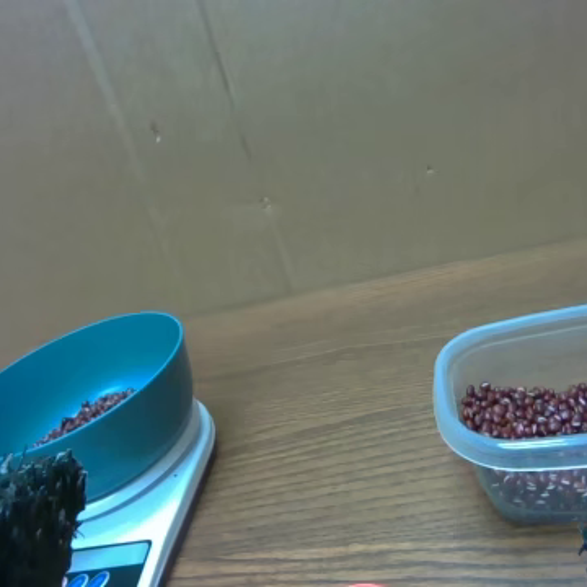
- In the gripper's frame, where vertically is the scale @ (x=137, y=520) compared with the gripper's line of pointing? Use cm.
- Down: 20.4 cm.
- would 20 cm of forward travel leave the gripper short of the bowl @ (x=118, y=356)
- Yes.
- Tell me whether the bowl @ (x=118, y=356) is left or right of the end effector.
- Left.
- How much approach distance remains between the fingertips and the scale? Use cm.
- 17.4 cm.
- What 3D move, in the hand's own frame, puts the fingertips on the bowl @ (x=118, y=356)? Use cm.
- Left: 19.4 cm, down: 16.5 cm, forward: 31.2 cm.
